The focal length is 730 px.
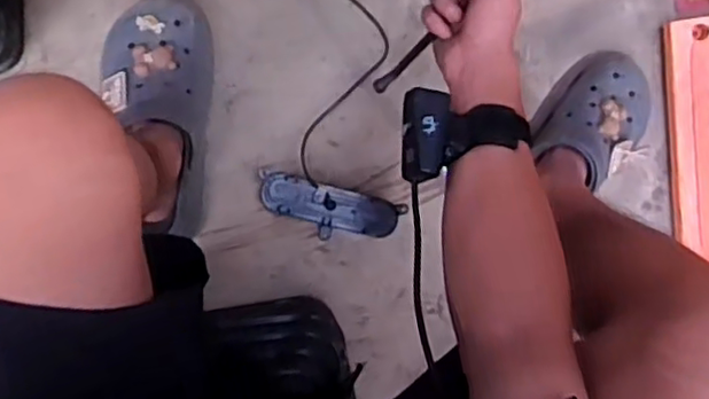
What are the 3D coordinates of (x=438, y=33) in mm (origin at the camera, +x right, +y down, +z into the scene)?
(73, -144, 635)

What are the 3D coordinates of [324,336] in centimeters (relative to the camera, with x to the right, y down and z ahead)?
(-3.0, 13.5, 72.0)

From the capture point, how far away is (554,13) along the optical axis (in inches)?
33.95

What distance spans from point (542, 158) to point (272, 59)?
0.316m

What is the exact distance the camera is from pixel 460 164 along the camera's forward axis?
22.03 inches

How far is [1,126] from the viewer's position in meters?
0.360

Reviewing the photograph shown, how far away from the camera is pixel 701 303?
435 mm

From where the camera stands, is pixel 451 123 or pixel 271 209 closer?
pixel 451 123

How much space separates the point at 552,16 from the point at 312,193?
35.4cm

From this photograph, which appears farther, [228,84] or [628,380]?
[228,84]

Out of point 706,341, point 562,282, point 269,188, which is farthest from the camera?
point 269,188

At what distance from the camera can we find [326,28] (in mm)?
824

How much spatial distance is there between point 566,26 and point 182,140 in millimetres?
467

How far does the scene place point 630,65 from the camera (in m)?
0.823

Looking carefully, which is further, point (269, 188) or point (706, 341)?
point (269, 188)

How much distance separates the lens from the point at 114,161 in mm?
385

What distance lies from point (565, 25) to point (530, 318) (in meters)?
0.498

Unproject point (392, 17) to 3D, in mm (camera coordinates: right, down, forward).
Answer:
(44, -206, 830)

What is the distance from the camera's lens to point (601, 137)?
0.795m

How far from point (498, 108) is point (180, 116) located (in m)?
0.342

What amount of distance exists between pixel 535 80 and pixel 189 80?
397 millimetres

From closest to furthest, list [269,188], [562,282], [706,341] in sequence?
[706,341]
[562,282]
[269,188]

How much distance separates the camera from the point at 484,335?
19.43 inches
